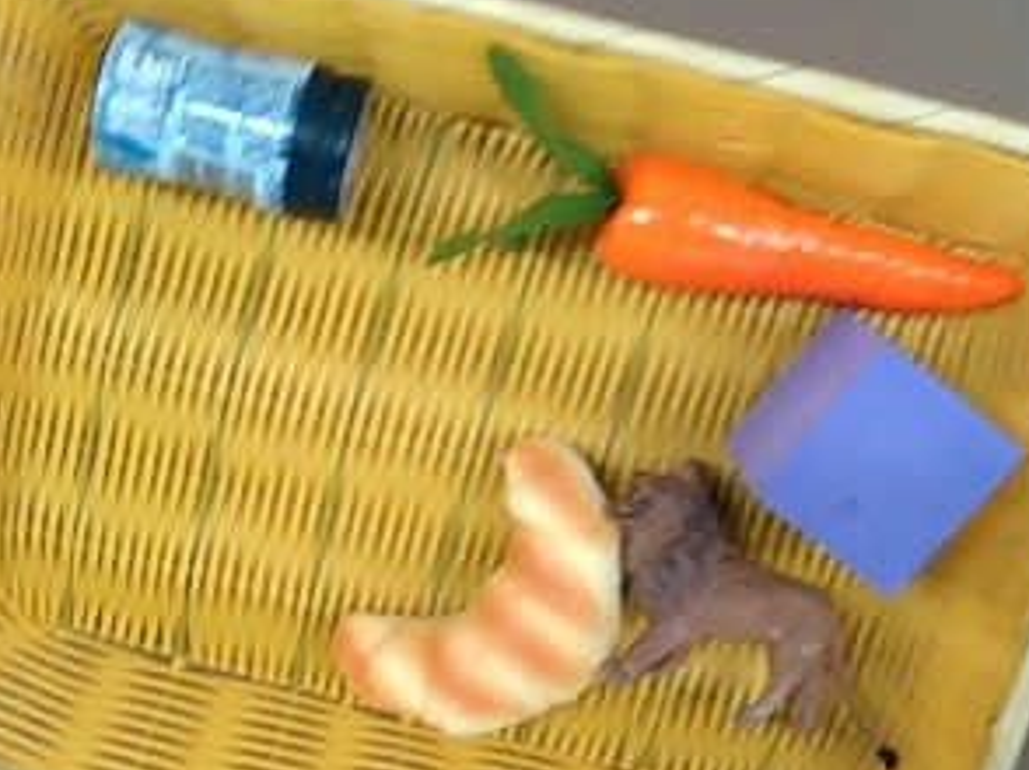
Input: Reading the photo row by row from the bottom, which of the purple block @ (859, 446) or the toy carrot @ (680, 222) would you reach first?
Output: The purple block.
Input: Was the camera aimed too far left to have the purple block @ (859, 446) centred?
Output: Yes.
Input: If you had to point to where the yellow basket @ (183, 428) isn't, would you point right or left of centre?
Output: Right.
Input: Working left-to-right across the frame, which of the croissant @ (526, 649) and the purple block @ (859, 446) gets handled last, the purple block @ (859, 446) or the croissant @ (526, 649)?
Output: The purple block.
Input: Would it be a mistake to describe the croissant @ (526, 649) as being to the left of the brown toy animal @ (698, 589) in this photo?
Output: No.
